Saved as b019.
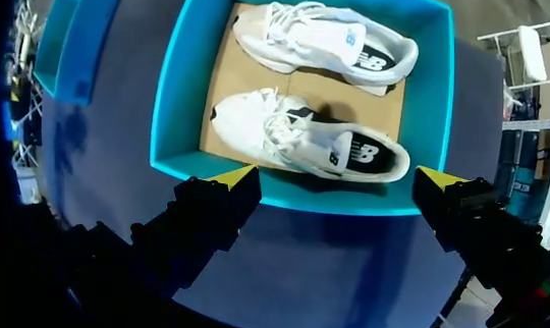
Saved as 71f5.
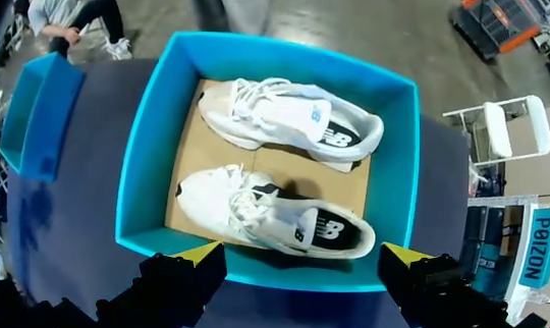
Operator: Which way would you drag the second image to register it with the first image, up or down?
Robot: Up.
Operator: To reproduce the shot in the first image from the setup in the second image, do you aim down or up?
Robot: Down.
